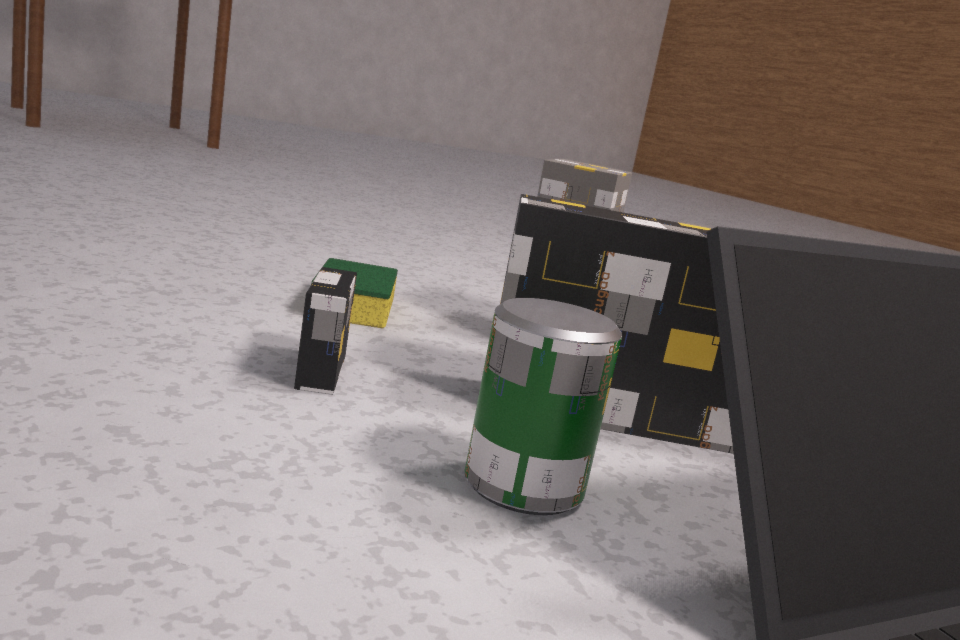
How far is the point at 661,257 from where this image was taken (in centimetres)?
57.2

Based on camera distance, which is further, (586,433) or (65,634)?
(586,433)

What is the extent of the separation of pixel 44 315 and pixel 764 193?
351.8cm

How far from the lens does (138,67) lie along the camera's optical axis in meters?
2.928

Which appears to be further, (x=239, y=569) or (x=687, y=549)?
(x=687, y=549)

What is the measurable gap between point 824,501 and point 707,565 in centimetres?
8.0

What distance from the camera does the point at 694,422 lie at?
601 mm

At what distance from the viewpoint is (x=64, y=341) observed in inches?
23.09

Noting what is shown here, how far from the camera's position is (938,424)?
17.44 inches

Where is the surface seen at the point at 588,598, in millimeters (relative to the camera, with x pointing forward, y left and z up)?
(389, -52, -134)

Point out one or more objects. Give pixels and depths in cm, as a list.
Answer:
- can (541, 405): 43.8 cm

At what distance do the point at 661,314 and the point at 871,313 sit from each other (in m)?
0.167

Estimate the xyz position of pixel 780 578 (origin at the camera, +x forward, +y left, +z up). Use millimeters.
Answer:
(367, -136, -117)

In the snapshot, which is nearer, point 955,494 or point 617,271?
point 955,494

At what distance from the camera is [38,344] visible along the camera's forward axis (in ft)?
1.878

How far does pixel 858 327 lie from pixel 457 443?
9.96 inches

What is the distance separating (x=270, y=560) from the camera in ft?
1.224

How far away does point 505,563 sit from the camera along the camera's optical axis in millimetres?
406
